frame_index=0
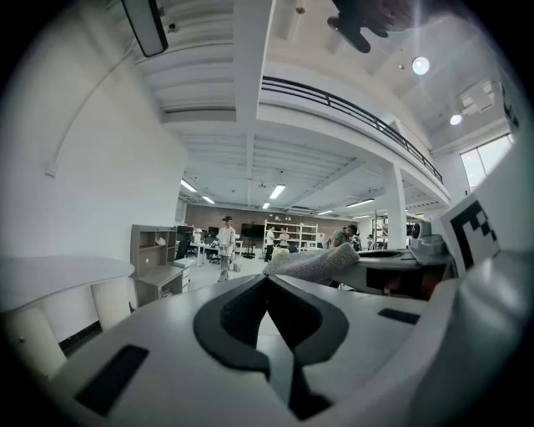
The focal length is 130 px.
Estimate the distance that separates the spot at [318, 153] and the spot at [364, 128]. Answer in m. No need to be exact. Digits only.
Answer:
0.9
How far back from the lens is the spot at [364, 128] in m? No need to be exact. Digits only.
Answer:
1.3
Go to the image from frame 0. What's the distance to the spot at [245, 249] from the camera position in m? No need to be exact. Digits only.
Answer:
5.2
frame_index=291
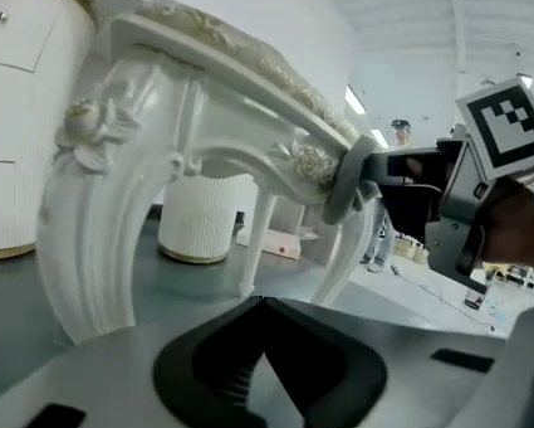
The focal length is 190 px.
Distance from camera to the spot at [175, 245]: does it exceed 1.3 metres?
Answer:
nope
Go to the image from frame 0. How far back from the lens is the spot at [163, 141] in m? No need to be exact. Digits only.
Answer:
1.4
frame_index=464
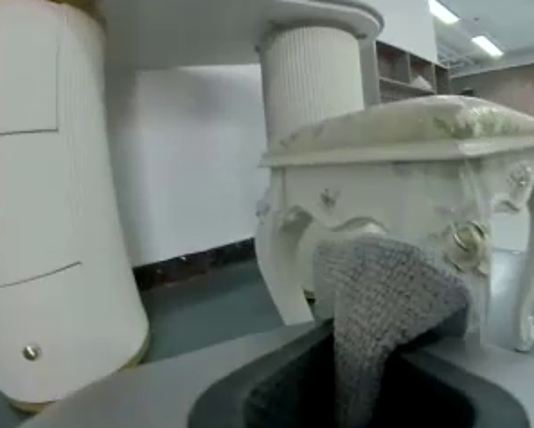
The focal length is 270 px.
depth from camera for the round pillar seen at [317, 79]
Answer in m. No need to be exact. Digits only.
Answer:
0.6
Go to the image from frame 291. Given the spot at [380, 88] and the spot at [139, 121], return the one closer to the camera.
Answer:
spot at [139, 121]
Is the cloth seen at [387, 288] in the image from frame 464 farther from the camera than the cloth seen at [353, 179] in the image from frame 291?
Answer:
nope
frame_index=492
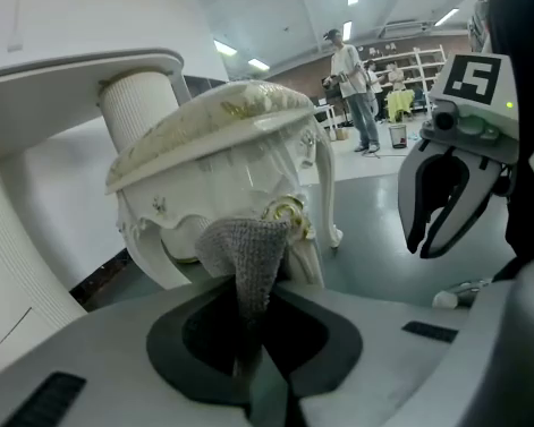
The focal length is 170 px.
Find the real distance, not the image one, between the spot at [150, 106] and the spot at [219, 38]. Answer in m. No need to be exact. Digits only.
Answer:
3.9
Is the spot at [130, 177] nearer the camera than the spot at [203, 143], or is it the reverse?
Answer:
spot at [203, 143]
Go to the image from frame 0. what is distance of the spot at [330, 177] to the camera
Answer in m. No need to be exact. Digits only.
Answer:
2.8
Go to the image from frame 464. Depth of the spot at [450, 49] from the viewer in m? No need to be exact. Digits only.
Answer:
3.7
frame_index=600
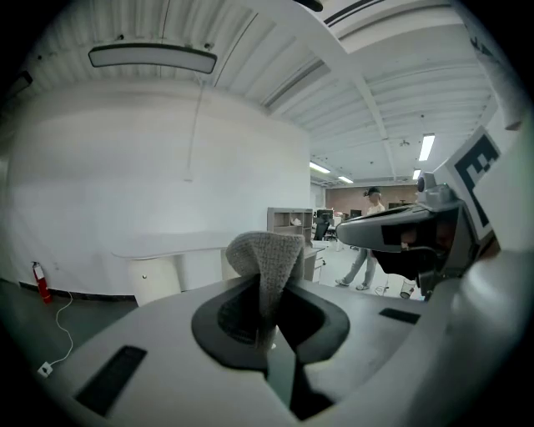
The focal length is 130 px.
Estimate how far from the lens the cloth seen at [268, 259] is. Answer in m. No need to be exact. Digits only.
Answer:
0.1
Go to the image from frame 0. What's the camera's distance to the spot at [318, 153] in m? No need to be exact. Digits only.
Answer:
2.1
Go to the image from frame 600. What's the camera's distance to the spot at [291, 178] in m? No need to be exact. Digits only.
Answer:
2.0
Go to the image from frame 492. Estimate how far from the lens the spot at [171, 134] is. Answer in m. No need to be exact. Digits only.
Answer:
0.1
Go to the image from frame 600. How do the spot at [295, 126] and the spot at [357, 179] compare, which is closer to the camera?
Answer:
spot at [295, 126]
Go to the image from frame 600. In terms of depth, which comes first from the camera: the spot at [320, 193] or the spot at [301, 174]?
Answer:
spot at [301, 174]
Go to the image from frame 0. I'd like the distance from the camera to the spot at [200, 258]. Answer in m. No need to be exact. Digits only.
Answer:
4.1
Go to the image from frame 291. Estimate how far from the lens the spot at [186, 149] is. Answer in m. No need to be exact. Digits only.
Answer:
0.1
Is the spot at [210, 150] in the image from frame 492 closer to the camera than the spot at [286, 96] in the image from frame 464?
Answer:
yep
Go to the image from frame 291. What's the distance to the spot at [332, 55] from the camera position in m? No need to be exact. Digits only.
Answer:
1.5
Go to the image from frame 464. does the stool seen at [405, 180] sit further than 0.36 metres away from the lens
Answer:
nope
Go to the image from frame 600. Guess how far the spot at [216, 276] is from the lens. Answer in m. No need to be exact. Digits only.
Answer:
1.4
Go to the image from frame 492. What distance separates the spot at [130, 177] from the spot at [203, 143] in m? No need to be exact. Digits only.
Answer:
0.1
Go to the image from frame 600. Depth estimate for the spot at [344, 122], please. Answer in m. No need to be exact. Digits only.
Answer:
1.8
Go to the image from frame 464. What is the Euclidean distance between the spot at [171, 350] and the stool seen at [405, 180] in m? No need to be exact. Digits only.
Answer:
0.7
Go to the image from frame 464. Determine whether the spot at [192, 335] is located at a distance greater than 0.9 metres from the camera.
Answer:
nope
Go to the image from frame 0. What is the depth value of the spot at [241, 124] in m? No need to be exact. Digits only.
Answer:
1.3
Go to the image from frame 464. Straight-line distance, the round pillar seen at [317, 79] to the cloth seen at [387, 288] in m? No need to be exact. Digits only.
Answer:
0.6
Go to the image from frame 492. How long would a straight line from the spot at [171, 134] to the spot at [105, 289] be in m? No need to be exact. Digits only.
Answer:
0.9
